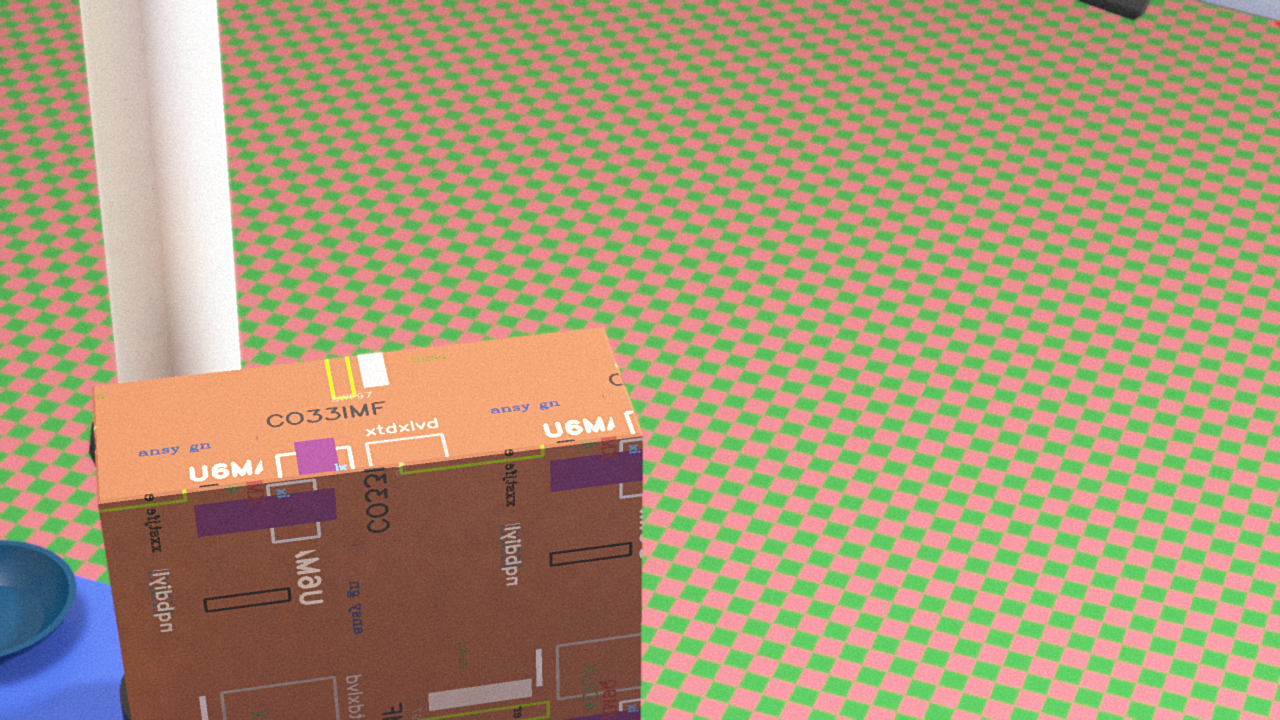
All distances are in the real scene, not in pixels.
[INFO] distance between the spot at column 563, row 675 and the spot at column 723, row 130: 1.98 meters.
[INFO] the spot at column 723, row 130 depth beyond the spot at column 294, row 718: 1.95 meters.
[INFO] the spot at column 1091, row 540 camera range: 2.12 meters.
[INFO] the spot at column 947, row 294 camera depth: 2.45 meters.
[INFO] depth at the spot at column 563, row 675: 0.79 meters.
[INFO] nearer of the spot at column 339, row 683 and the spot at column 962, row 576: The spot at column 339, row 683.
